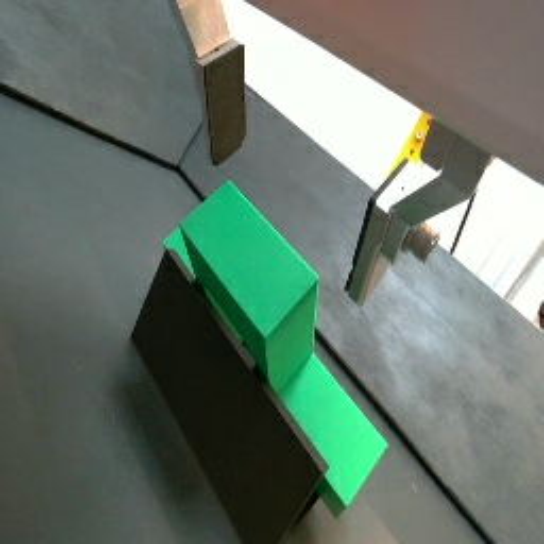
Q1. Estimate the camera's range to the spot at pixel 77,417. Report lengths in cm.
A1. 14 cm

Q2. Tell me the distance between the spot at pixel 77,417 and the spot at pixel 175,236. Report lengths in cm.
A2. 11 cm

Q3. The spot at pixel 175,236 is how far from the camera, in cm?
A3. 23 cm

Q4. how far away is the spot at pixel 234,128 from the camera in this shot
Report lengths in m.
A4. 0.16 m

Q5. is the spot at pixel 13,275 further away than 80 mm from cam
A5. yes

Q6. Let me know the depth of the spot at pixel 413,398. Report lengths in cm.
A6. 35 cm

